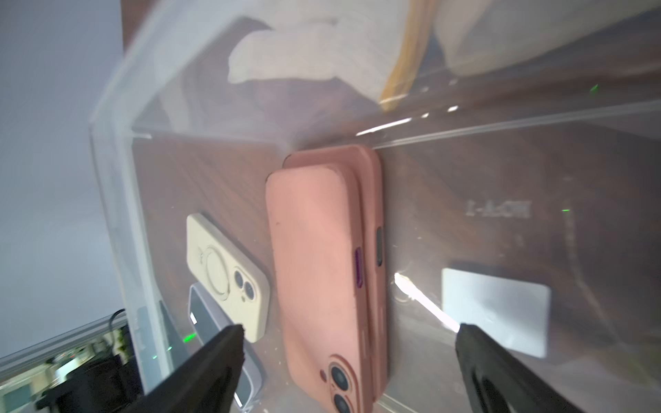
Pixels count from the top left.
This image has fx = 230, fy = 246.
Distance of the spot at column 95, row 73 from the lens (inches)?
15.0 in.
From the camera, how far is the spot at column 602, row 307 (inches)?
3.2 in.
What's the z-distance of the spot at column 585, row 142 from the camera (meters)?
0.078 m.
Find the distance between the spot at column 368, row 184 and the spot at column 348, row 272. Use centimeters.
4.5 cm.
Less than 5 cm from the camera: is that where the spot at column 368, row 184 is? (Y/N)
N.
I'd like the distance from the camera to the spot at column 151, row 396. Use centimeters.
6.9 cm.
